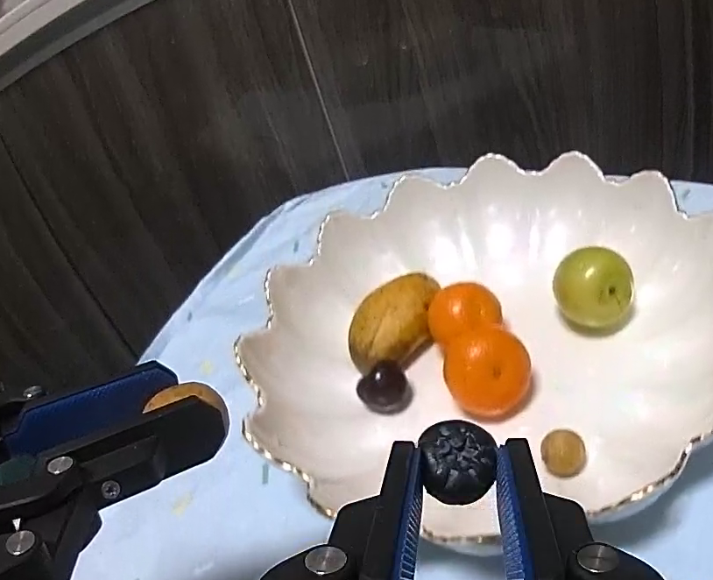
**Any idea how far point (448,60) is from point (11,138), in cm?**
approx. 53.6 cm

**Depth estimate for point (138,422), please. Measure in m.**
approx. 0.128 m

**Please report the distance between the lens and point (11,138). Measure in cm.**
approx. 55.9 cm

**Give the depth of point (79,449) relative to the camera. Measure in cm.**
approx. 11.6 cm

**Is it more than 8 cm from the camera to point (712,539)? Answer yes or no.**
yes

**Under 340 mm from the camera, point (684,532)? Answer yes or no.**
yes

